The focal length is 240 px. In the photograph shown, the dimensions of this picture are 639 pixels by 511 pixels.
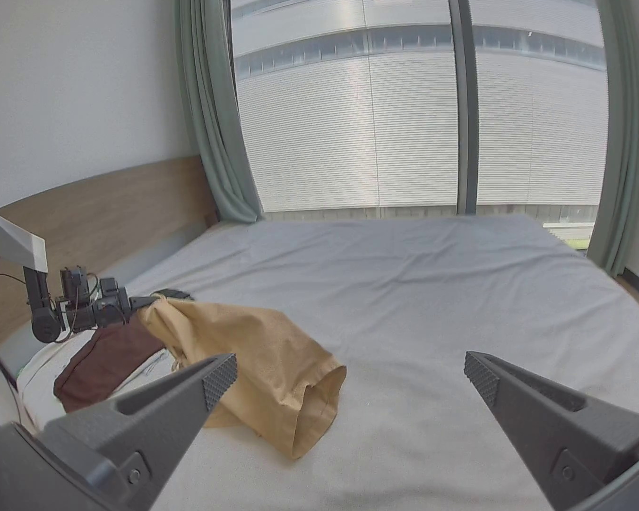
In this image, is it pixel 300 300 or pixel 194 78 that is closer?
pixel 300 300

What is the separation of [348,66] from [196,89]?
91.9 cm

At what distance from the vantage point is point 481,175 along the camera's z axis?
112.8 centimetres

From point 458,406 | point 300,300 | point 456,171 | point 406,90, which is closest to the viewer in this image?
point 458,406

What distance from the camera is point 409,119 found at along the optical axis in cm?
120.3

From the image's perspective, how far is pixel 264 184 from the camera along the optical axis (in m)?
1.55

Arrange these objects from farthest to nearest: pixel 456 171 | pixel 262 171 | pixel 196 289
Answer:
pixel 262 171 → pixel 456 171 → pixel 196 289

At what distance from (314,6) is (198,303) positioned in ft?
5.39

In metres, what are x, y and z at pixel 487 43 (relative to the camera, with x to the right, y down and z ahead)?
(0.860, -1.109, 0.811)

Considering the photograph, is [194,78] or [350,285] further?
[194,78]

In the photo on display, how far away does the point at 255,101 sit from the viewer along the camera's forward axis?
1.33 m

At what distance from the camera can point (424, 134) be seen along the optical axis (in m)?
1.22

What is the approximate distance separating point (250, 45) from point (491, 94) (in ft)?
4.77

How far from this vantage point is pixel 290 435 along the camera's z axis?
33.8 centimetres

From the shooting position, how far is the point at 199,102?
1.25m

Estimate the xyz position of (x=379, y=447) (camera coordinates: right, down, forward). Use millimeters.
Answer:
(87, 314, 335)

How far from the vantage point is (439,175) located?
130.1cm

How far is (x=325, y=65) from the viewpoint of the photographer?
1.17 metres

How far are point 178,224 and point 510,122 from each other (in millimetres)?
1951

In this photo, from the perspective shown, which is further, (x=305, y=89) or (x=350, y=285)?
(x=305, y=89)

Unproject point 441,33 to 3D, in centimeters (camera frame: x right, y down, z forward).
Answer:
(65.3, -123.8, 93.2)

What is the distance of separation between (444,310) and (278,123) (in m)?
1.36

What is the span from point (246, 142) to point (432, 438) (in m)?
1.66
